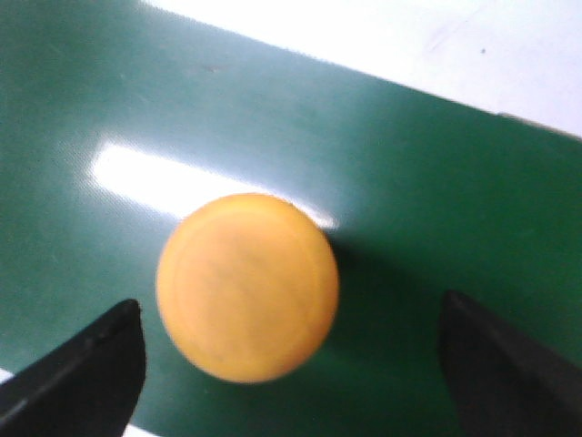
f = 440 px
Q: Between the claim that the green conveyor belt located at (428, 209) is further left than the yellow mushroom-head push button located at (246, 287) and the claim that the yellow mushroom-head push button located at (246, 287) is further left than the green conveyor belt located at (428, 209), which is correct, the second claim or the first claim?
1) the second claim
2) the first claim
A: 1) the second claim
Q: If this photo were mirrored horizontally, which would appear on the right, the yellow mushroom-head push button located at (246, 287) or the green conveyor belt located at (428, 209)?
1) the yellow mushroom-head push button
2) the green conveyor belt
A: 1) the yellow mushroom-head push button
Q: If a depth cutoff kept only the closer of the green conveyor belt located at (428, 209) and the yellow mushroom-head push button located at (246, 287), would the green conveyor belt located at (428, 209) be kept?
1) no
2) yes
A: 1) no
